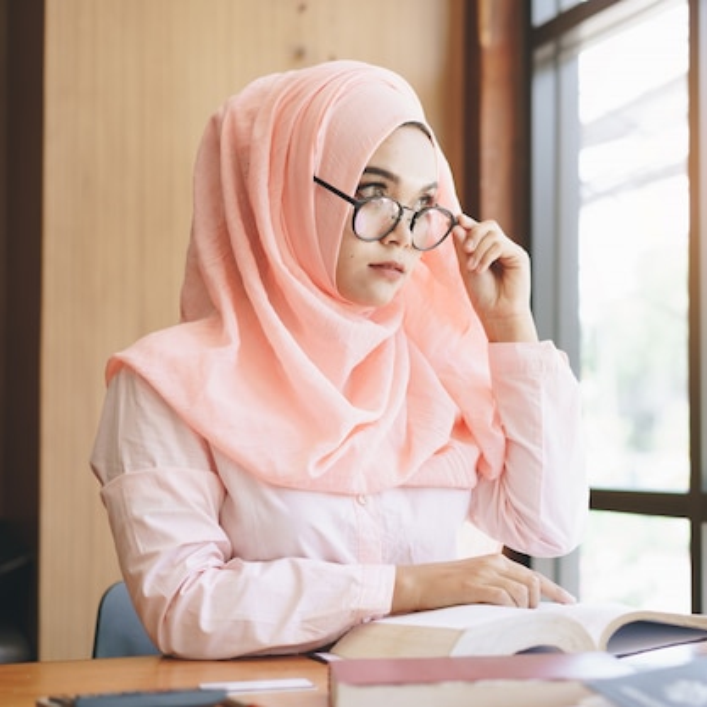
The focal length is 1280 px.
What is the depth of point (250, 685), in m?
1.114
